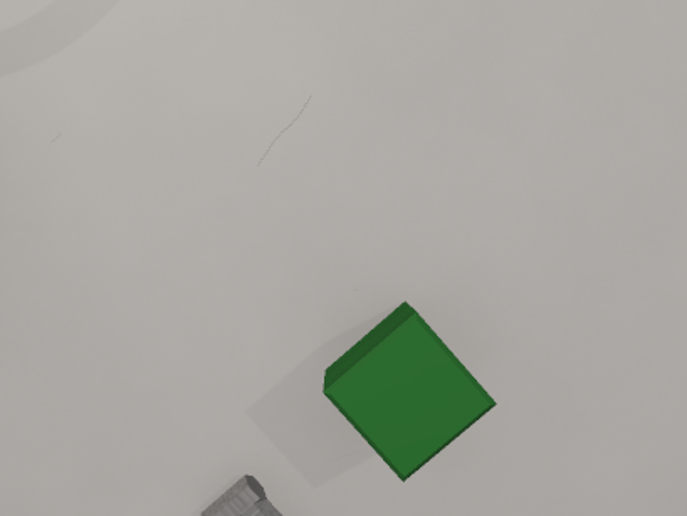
I want to know how far the surface at column 627, row 231 is from the camera. Measure in cm. 16.3 centimeters
Camera-to-surface at column 387, row 397 range? Measure in cm. 13.7 centimeters
When you look at this picture and think about how far things are from the camera, which would you say is nearer, the cube seen at column 405, row 392 or the surface at column 583, row 395? the cube seen at column 405, row 392
What is the depth value of the surface at column 393, row 321? Measure in cm. 14.8 centimeters
Tell me the distance between the cube seen at column 405, row 392 and the surface at column 583, row 395. Measure in cm. 5.7 centimeters
Please tell me the depth of the surface at column 66, row 313 as seen from the camera. Measure in cm. 16.3 centimeters
Please report the distance between the lens and the surface at column 136, row 167. Measure in cm. 16.2 centimeters
Tell me the distance between the surface at column 566, row 73 and the surface at column 136, row 167. Measure in cm. 11.0 centimeters
